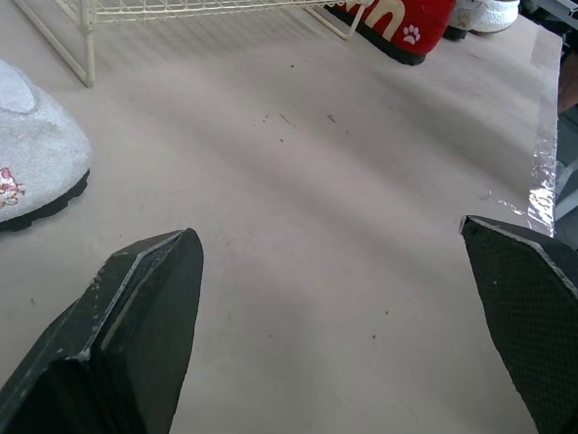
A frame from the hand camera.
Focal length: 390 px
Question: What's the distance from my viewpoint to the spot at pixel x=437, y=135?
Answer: 29.7 cm

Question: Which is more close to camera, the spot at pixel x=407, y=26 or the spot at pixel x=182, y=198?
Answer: the spot at pixel x=182, y=198

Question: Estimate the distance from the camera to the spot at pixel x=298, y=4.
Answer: 35.0 cm

